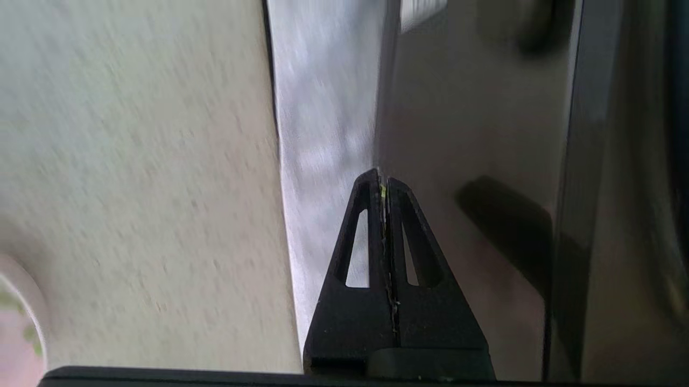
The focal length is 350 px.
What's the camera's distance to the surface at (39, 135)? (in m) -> Roughly 0.178 metres from the viewpoint.
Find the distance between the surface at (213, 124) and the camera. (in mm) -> 219 millimetres, roughly.
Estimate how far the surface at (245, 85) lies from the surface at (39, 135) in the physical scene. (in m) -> Somewhere around 0.112 metres.
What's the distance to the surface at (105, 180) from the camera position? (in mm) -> Roughly 192 millimetres from the viewpoint.
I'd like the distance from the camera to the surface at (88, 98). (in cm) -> About 18.8 centimetres.
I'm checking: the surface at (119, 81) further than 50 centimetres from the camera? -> No
